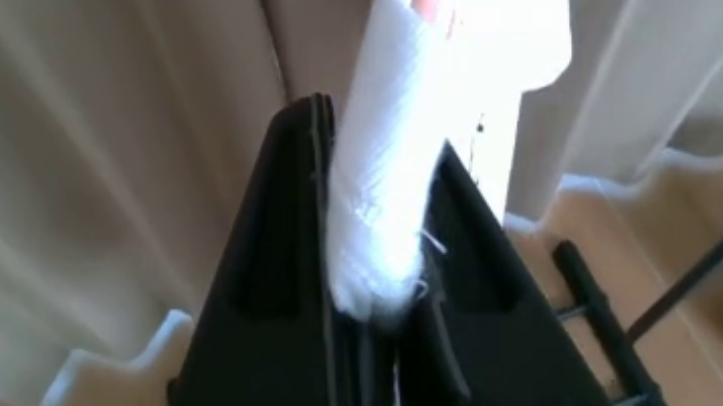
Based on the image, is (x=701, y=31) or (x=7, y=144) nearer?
(x=7, y=144)

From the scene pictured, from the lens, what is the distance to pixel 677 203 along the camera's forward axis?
135.8 centimetres

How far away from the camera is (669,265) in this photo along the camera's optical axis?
129.7 centimetres

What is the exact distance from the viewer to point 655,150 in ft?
4.074

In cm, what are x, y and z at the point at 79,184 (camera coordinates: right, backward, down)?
(-34.1, -76.4, -2.2)

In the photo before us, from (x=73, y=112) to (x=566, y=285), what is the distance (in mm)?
965

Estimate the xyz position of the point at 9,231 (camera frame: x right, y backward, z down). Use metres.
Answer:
(-0.441, -0.785, 0.036)

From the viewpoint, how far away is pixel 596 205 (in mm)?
1368

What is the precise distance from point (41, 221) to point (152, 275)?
26.5 cm

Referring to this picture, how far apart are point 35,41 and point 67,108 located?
86 millimetres

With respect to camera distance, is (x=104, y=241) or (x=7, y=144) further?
(x=104, y=241)

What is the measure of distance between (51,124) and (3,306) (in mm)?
419

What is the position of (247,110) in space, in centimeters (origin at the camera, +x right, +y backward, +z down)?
(-13.6, -75.9, -11.0)

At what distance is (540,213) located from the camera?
4.276ft

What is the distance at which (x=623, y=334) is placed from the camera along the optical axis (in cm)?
120.4

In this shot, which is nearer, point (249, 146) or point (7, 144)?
point (7, 144)

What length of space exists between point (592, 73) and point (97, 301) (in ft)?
2.694

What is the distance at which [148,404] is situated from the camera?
1.218 m

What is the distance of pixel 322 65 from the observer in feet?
2.487

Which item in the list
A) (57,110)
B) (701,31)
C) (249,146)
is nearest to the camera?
(57,110)

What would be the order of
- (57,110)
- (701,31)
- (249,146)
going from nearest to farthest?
(57,110) < (249,146) < (701,31)

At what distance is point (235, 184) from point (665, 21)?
0.663 m

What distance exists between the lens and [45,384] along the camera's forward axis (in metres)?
1.198
